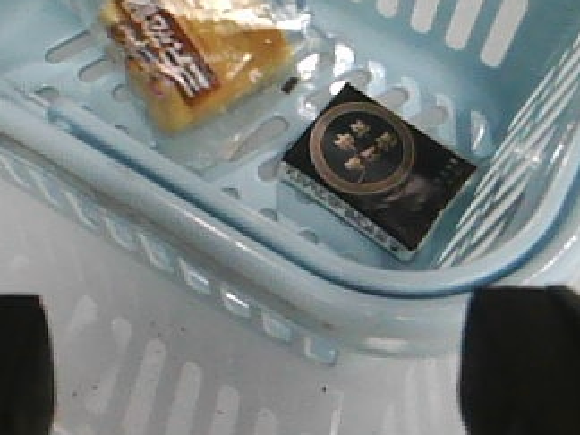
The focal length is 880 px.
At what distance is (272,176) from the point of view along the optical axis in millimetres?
428

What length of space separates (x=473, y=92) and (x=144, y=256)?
0.605 ft

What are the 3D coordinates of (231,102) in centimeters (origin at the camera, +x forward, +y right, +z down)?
(42.8, -2.8, -5.6)

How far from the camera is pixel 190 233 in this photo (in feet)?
0.742

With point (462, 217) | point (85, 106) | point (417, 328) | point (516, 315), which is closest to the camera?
point (516, 315)

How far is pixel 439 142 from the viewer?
440 millimetres

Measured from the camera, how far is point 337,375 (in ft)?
1.312

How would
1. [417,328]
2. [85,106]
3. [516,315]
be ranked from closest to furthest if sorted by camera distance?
[516,315]
[417,328]
[85,106]

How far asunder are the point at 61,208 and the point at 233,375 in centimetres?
10.9

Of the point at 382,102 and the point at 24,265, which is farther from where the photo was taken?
the point at 382,102

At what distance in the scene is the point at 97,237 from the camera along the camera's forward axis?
41.5cm

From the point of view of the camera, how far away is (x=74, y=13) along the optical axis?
0.461 meters

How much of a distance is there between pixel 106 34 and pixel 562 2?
0.206m

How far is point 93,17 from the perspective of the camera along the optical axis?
1.500 ft

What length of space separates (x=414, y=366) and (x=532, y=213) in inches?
7.24

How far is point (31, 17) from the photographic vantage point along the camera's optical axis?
0.457 metres

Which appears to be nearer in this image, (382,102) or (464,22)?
(464,22)

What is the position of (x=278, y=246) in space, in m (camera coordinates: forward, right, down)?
(0.224, -0.003, 0.007)

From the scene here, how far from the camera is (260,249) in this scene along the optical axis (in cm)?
22.3

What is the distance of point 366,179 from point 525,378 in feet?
0.985

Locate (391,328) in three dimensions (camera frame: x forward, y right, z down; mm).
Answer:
(218, 24, 26)

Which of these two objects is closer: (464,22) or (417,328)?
(417,328)

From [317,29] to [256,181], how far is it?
0.313 feet
